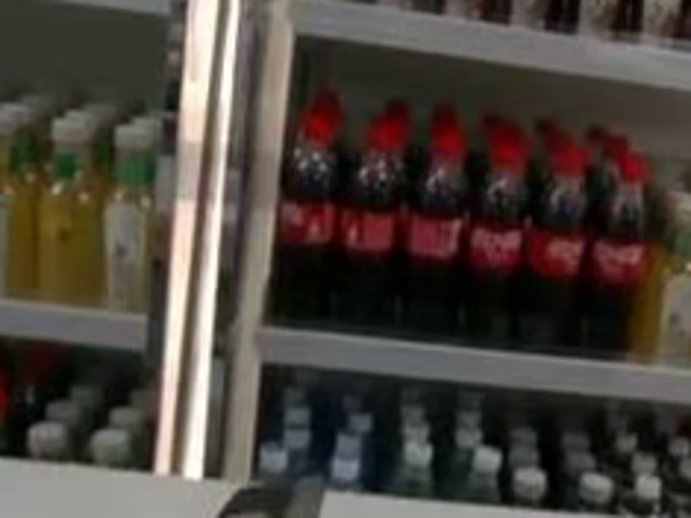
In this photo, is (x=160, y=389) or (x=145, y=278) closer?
(x=160, y=389)

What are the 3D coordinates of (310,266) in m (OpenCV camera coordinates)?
(-0.035, 0.009, 1.104)

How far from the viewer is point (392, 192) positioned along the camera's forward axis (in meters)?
1.090

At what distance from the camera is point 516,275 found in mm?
1102

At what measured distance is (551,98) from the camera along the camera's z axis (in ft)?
4.538

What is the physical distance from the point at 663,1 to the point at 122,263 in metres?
0.663

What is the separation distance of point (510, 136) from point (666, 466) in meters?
0.461

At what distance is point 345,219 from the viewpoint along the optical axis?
1094 millimetres

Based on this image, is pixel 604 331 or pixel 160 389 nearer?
pixel 160 389

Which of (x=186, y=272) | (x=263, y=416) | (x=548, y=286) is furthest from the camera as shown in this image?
(x=263, y=416)

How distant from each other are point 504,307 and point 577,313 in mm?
88

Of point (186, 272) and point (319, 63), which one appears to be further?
point (319, 63)

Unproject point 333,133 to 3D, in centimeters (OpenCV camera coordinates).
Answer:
(-0.9, -13.7, 109.3)

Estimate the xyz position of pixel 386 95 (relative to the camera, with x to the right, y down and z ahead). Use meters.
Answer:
(0.062, -0.230, 1.391)

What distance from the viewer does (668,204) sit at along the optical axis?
1.104 metres

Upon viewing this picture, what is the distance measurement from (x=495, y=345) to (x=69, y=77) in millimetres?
730

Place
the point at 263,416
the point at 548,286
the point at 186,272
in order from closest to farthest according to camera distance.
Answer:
the point at 186,272 < the point at 548,286 < the point at 263,416

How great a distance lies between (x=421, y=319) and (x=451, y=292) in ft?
0.148

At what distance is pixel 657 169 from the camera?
1316 mm

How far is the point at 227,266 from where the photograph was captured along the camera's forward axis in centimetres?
100.8

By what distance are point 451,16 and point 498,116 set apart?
261 millimetres

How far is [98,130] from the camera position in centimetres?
112.9

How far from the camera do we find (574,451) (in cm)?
120.0
